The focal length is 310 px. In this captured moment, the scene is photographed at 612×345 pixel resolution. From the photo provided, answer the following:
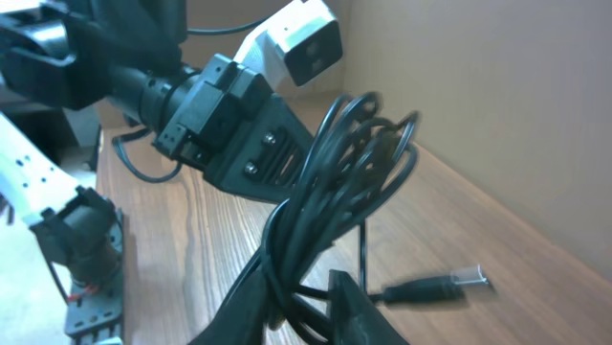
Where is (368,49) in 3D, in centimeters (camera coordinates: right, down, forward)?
(20.4, -37.8, 95.6)

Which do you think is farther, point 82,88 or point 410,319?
point 410,319

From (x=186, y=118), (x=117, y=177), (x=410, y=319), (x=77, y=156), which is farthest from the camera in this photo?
(x=77, y=156)

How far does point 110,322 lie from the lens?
16.41 inches

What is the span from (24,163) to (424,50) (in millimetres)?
805

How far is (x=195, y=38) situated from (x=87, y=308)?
0.696m

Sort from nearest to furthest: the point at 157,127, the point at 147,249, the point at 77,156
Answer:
the point at 157,127, the point at 147,249, the point at 77,156

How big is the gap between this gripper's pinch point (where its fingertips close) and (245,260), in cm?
46.5

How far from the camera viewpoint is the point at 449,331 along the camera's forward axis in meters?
0.444

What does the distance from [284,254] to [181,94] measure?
0.139m

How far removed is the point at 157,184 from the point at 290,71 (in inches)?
22.95

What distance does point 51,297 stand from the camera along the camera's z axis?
45.5cm

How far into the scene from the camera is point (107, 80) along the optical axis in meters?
0.219

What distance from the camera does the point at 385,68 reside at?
906 mm

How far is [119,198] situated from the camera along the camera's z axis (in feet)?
2.122

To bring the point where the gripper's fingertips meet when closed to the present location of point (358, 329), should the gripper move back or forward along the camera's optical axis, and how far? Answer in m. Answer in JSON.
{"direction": "back", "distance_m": 0.034}

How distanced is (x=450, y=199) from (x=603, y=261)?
0.259 m

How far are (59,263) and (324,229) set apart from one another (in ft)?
1.466

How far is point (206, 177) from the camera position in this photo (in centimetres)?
18.3

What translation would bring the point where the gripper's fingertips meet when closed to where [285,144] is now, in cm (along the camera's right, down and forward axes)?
(-1.0, -5.2, 9.4)

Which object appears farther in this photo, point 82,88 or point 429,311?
point 429,311

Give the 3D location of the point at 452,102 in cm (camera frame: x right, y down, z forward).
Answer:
(35.5, -16.5, 72.9)

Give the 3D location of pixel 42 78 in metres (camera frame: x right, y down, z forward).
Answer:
(-0.178, -0.064, 0.210)

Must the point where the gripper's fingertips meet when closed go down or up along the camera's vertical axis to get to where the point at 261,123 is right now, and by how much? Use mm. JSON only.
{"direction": "up", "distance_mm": 64}

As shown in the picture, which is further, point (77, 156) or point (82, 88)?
point (77, 156)

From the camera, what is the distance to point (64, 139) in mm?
2016

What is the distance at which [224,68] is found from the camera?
6.65 inches
